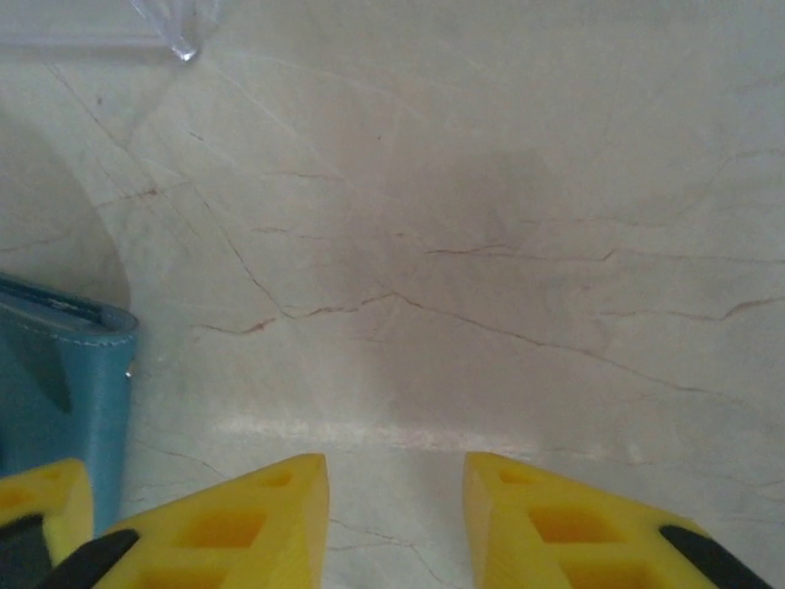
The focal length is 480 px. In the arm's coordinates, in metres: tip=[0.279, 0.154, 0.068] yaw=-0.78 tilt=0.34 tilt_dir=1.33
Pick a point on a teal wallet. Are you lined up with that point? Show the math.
Teal wallet: pixel (66, 344)
Spot straight below the gripper: (425, 380)
Error right in the image ≈ -0.104 m
Error up in the image ≈ 0.014 m
Image right, in the arm's axes = (cos(yaw), sin(yaw)) = (cos(-0.78), sin(-0.78)) = (0.711, -0.703)
Image up, in the arm's axes = (-sin(yaw), cos(yaw)) = (0.703, 0.711)
Move = error right × image right + error up × image up = -0.104 × (0.711, -0.703) + 0.014 × (0.703, 0.711) = (-0.064, 0.083) m
Goal = tip + move = (0.279, 0.154) + (-0.064, 0.083) = (0.215, 0.237) m
Distance to move = √((-0.064)² + 0.083²) = 0.105 m
Lined up (within 0.02 m)? 0.105 ≥ 0.02, so no
